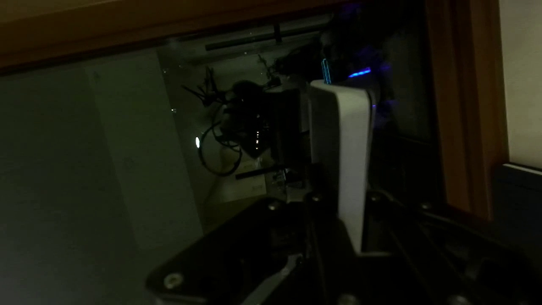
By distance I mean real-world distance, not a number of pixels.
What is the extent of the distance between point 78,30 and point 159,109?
390.6 cm

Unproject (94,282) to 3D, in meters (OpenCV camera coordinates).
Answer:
(-1.794, 1.298, 3.129)

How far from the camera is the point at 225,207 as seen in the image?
194.41 inches

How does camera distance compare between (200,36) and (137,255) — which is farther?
(137,255)

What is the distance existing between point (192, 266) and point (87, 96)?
4.455 meters

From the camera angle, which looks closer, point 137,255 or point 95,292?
point 95,292

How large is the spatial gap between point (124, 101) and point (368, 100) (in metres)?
4.344

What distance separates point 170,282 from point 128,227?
4296 mm

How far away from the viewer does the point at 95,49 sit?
1.236ft

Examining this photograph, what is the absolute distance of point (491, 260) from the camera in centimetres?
9.9

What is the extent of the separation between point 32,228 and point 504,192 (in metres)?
3.330

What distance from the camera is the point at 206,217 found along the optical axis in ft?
14.630

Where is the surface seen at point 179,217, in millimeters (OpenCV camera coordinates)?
(-1229, 840, 4091)

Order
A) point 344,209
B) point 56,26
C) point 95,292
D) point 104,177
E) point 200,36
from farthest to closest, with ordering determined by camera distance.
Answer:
point 104,177, point 95,292, point 200,36, point 56,26, point 344,209

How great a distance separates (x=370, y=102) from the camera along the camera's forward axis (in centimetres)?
11.0

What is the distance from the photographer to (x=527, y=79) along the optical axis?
31.5 centimetres

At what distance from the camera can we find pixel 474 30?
1.137 ft

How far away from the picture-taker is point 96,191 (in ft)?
11.577

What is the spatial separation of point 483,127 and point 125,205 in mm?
4224

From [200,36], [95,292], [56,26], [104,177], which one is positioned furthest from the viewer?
[104,177]

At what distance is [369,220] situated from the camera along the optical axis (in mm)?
119

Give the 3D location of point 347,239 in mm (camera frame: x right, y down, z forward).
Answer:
(23, 26, 94)
